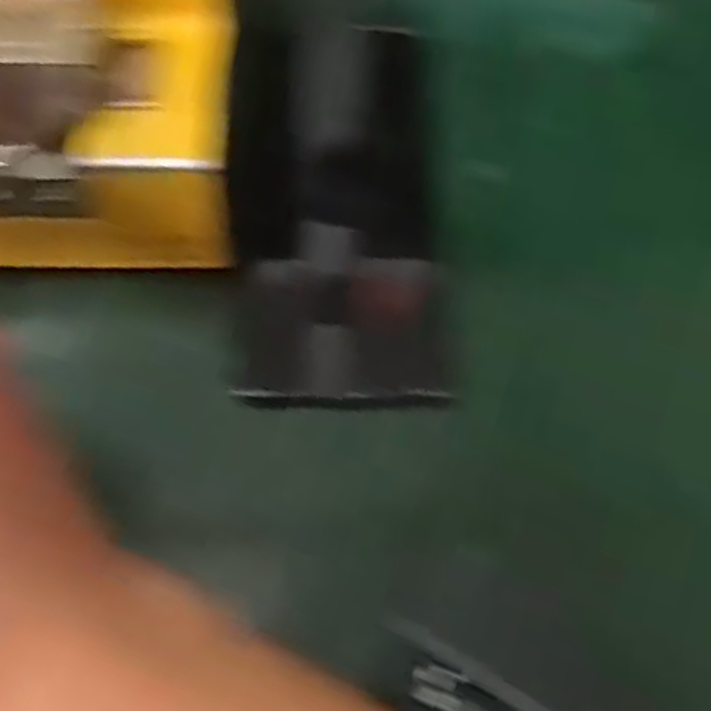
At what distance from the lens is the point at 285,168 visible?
60.1 centimetres

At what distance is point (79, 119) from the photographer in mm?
273

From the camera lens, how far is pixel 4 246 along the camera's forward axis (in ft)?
1.068

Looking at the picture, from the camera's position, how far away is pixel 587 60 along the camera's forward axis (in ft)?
1.327

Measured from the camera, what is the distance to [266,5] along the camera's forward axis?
519 mm

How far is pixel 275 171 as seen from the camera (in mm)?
601

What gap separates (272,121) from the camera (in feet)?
1.859

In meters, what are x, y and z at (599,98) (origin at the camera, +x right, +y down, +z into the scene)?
(0.111, -0.119, 0.414)

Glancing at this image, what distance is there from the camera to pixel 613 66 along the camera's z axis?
408 mm

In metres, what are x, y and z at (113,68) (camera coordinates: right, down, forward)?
(-0.076, -0.091, 0.281)

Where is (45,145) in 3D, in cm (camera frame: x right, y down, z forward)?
(-9.5, -6.5, 27.7)

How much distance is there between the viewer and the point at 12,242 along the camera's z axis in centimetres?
32.3
